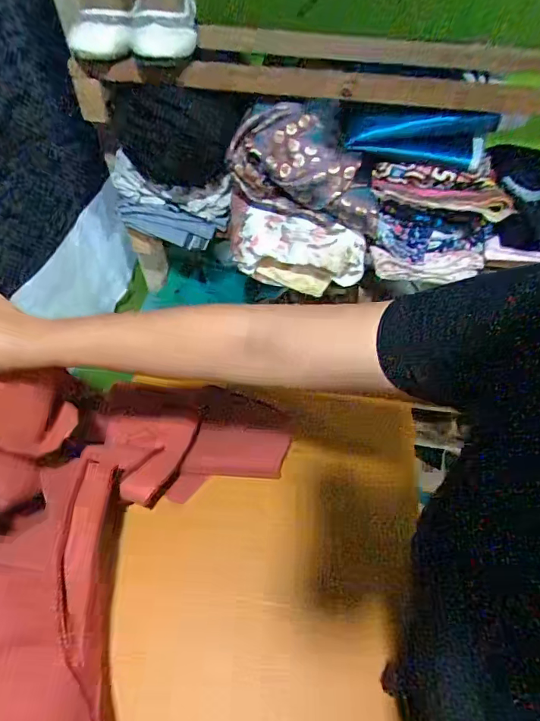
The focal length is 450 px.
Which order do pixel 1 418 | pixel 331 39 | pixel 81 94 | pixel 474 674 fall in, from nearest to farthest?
pixel 474 674 < pixel 1 418 < pixel 81 94 < pixel 331 39

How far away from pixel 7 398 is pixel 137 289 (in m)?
0.61

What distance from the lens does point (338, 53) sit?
29.86 inches

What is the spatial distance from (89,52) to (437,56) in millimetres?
536

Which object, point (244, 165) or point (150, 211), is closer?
point (244, 165)

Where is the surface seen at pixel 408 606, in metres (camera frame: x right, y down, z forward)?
(0.146, 0.259, 0.478)

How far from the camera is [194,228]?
0.77m

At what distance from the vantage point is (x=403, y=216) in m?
0.68

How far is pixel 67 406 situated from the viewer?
1.816ft

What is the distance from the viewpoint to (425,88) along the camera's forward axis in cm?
60.1

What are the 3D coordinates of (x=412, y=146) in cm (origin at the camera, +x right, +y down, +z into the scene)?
(20.1, -30.1, 63.8)

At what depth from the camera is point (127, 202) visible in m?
0.77

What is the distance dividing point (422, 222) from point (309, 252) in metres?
0.18

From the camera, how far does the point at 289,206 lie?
67.3 centimetres

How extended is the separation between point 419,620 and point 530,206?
0.59m

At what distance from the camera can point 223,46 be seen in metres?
0.71

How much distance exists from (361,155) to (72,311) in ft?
2.07

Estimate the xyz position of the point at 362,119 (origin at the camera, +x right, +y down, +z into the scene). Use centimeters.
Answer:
(12.6, -32.9, 62.1)

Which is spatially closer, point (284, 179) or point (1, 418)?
point (1, 418)

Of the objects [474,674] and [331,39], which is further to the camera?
[331,39]

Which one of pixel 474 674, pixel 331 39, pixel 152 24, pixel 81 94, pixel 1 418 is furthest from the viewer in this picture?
pixel 331 39

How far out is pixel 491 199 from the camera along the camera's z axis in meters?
0.65

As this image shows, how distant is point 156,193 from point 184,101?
155 mm
